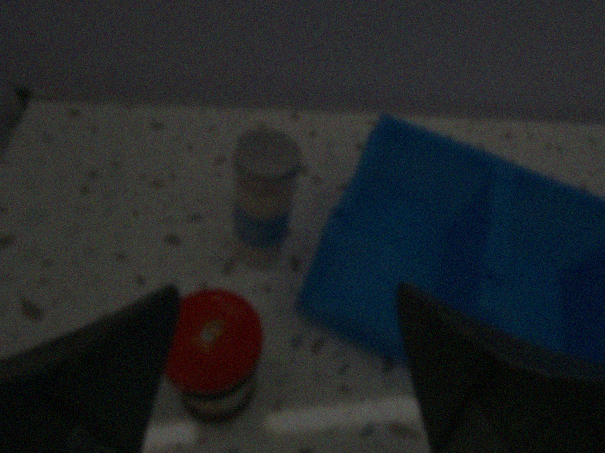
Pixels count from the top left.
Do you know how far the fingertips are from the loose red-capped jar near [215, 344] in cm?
Approximately 10.3 cm

